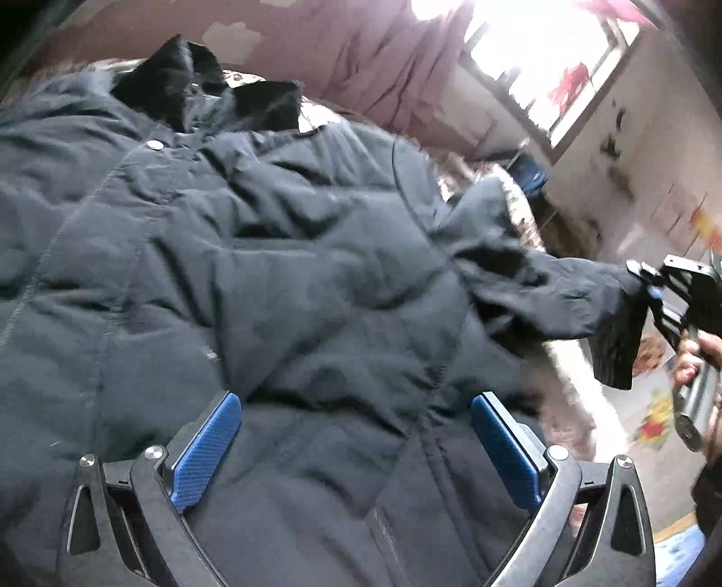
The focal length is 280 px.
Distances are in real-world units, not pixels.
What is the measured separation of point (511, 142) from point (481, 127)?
21.4 cm

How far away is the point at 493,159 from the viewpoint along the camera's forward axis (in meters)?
1.067

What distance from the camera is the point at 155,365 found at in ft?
0.339

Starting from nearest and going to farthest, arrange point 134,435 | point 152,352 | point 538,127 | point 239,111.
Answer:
point 134,435
point 152,352
point 239,111
point 538,127

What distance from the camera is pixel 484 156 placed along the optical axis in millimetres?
1087

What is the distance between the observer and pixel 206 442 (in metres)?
0.075

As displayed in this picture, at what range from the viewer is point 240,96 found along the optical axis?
220 mm

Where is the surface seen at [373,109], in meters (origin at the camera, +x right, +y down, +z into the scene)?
(0.058, -0.728, 0.799)

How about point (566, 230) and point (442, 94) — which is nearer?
point (442, 94)

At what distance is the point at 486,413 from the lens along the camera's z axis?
0.094m

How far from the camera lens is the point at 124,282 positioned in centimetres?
11.4

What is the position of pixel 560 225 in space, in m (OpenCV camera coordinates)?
(1.066, -0.460, 1.121)

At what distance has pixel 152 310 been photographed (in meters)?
0.116

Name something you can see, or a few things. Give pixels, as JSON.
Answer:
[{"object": "bright window", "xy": [555, 59]}, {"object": "large dark navy padded coat", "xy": [252, 253]}, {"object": "pink curtain", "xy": [361, 59]}, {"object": "black fur collar", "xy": [198, 86]}]

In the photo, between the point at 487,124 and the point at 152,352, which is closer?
the point at 152,352

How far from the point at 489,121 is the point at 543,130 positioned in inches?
15.78

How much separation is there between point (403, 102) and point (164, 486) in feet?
3.713

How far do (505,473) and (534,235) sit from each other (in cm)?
97.9
